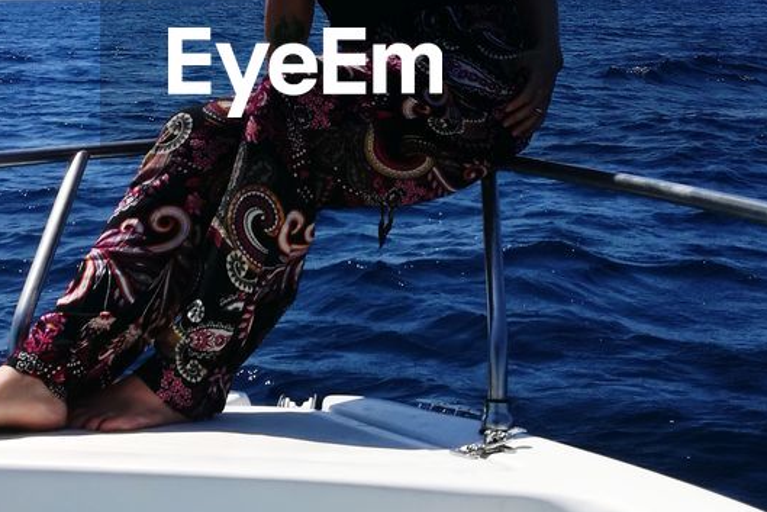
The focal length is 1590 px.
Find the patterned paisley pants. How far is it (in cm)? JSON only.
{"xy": [267, 211], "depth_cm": 224.8}
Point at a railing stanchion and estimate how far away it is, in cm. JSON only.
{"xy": [495, 331], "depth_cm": 220.9}
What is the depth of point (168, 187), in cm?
231.7
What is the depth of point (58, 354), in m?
2.22
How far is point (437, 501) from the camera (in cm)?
193.2
